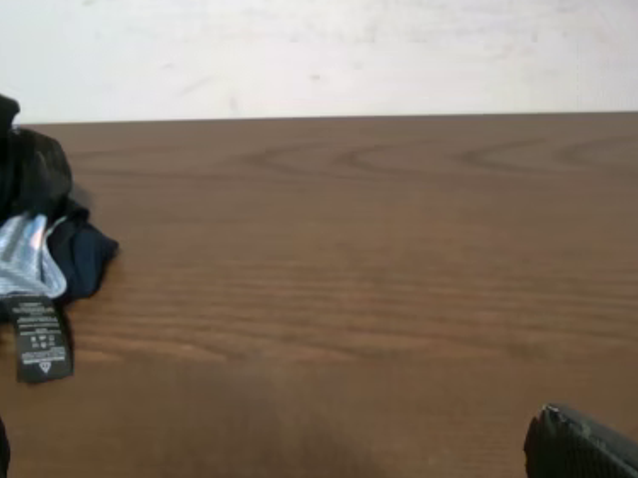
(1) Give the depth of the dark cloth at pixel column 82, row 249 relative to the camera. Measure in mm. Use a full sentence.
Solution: The dark cloth at pixel column 82, row 249 lies at roughly 363 mm from the camera.
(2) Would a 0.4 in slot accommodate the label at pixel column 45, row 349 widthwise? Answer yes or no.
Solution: No.
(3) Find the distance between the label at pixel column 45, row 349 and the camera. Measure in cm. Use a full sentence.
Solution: The label at pixel column 45, row 349 lies at roughly 30.2 cm from the camera.
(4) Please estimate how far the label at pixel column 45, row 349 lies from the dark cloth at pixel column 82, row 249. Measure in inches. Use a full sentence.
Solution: The label at pixel column 45, row 349 and the dark cloth at pixel column 82, row 249 are 3.2 in apart.
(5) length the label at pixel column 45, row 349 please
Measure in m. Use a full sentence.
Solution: At full length, the label at pixel column 45, row 349 measures close to 0.050 m.
